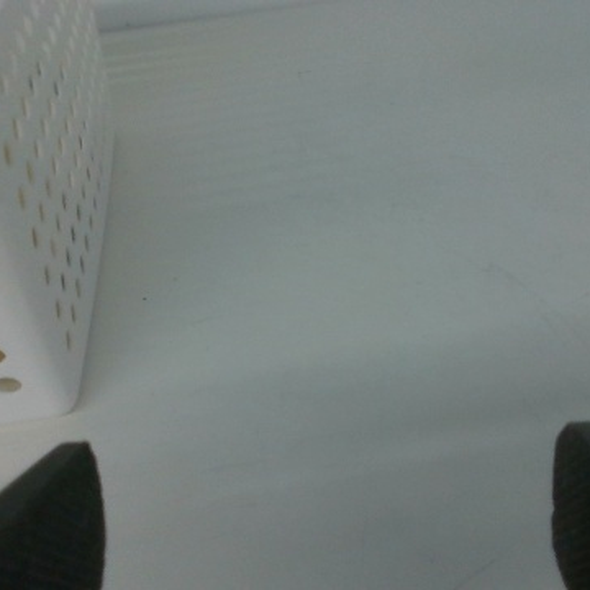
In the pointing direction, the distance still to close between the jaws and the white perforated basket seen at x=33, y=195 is 15.3cm.
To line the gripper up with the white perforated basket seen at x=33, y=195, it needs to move 10.0cm to the left.
